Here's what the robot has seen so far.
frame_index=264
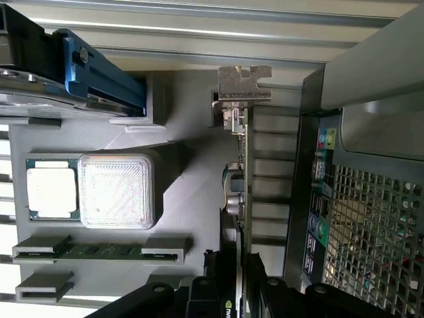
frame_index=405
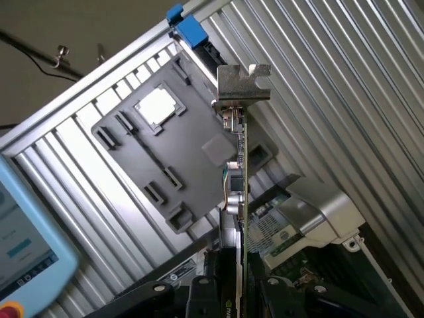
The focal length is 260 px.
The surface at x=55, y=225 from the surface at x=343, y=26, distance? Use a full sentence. The segment joining the surface at x=55, y=225 and the surface at x=343, y=26 has a length of 539 millimetres.
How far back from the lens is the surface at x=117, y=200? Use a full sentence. The z-distance from the camera to the surface at x=117, y=200 is 414 millimetres.
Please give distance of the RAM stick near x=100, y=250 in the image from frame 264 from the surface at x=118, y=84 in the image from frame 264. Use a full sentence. The distance from the RAM stick near x=100, y=250 in the image from frame 264 to the surface at x=118, y=84 in the image from frame 264 is 164 millimetres.
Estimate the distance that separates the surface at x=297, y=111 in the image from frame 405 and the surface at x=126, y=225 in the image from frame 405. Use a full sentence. A string stretched from the surface at x=297, y=111 in the image from frame 405 to the surface at x=126, y=225 in the image from frame 405 would measure 327 millimetres.
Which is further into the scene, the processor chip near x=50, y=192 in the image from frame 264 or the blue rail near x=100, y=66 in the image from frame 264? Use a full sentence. Of the processor chip near x=50, y=192 in the image from frame 264 and the blue rail near x=100, y=66 in the image from frame 264, the one with the larger depth is the processor chip.
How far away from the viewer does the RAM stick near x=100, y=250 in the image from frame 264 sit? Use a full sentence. Looking through the camera, the RAM stick near x=100, y=250 in the image from frame 264 is about 234 millimetres away.
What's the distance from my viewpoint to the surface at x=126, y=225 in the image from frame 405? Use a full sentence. The distance from the camera to the surface at x=126, y=225 in the image from frame 405 is 416 millimetres.
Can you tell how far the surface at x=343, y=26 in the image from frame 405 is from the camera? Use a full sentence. Judging by eye, the surface at x=343, y=26 in the image from frame 405 is 410 millimetres from the camera.
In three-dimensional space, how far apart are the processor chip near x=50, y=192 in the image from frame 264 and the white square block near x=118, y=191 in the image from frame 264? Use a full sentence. Going straight from the processor chip near x=50, y=192 in the image from frame 264 to the white square block near x=118, y=191 in the image from frame 264 covers 172 millimetres.
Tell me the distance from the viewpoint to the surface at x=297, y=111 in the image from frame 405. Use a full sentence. The z-distance from the camera to the surface at x=297, y=111 in the image from frame 405 is 412 millimetres.
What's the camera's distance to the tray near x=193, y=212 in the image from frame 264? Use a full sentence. The camera is separated from the tray near x=193, y=212 in the image from frame 264 by 237 millimetres.
